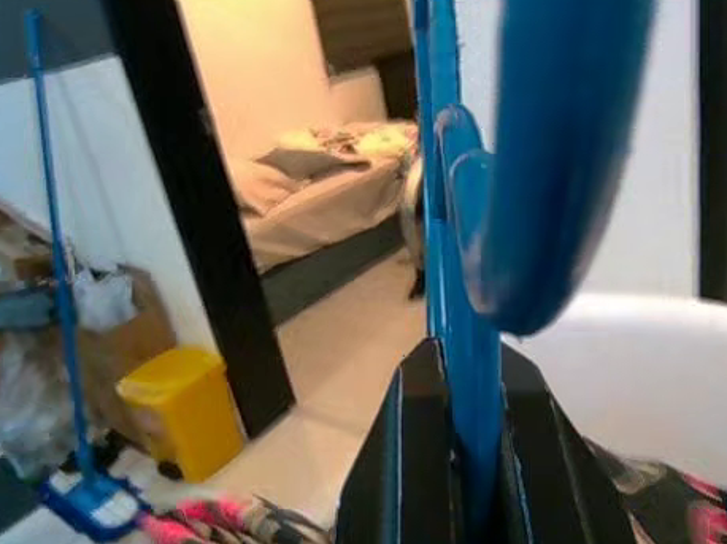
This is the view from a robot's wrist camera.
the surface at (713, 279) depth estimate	82.7 cm.
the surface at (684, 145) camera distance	77.4 cm.
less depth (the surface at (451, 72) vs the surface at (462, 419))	The surface at (462, 419).
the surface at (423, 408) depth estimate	7.7 cm.
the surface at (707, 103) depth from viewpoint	74.6 cm.
